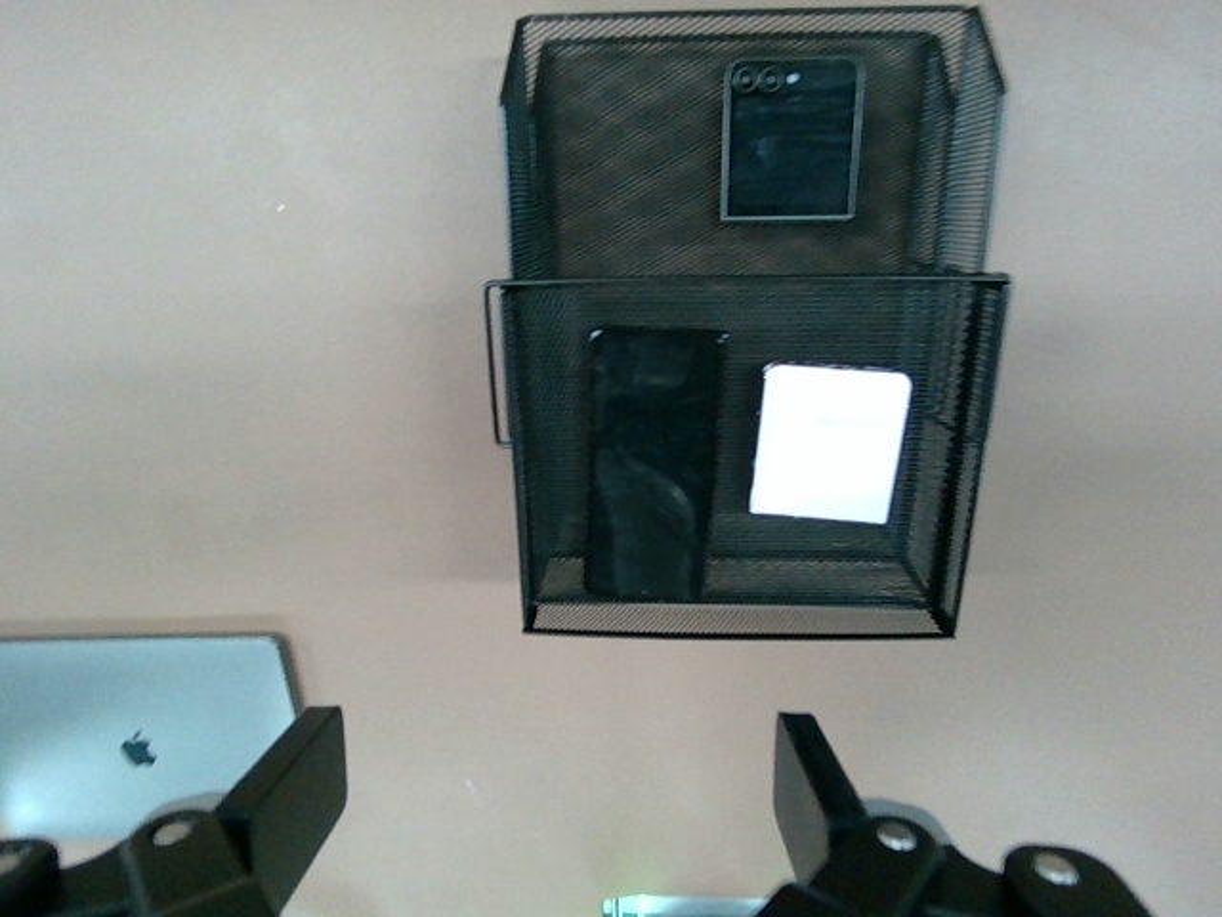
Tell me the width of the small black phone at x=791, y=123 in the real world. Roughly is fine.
7 centimeters
